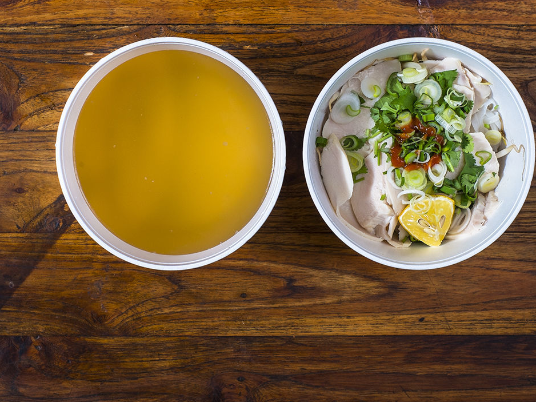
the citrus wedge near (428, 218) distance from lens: 41.5 cm
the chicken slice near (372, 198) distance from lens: 43.1 cm
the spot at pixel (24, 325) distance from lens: 46.7 cm
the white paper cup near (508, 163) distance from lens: 42.0 cm
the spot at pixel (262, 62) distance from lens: 45.8 cm
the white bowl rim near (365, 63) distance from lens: 41.7 cm
